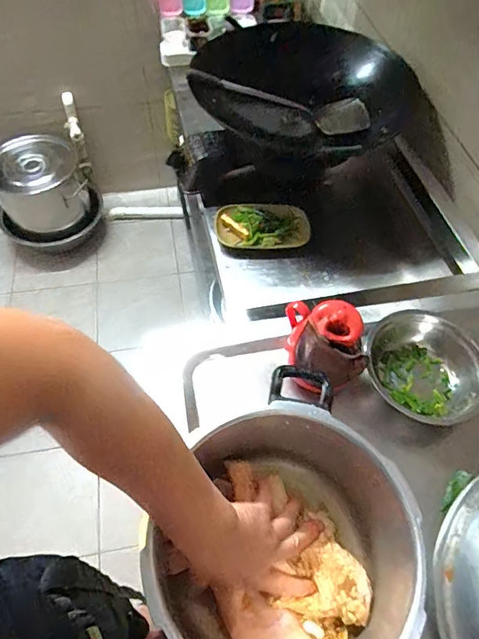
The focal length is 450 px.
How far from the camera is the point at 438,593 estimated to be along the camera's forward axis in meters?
0.494

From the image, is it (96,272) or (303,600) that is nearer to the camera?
(303,600)

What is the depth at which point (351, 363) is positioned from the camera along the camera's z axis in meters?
0.577

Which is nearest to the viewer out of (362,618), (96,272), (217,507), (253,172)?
(217,507)

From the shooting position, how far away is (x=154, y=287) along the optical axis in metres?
1.865

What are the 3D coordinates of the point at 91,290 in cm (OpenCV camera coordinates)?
(-61.2, -12.2, 186.1)

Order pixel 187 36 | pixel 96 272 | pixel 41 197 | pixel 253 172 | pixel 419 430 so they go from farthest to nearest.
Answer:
1. pixel 96 272
2. pixel 41 197
3. pixel 187 36
4. pixel 253 172
5. pixel 419 430

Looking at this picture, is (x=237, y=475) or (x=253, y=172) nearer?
(x=237, y=475)

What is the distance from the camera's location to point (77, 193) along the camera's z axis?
1.645 metres

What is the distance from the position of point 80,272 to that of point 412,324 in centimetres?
149.7

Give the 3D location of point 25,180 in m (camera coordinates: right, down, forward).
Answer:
(-0.762, -0.495, 1.596)

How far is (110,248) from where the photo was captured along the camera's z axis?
188.1 cm

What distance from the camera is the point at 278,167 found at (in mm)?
1071

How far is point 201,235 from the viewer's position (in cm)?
179.7

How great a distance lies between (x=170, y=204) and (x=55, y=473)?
115.0 centimetres

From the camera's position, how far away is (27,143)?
165.8 centimetres

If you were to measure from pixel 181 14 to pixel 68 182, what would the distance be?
0.659 metres

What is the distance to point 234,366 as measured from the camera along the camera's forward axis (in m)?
0.653

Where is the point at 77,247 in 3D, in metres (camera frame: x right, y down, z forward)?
(-0.636, -0.282, 1.764)

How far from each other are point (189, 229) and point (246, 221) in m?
0.913

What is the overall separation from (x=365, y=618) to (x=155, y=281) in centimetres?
156.8

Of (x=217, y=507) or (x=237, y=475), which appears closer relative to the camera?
(x=217, y=507)

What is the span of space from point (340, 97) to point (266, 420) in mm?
836
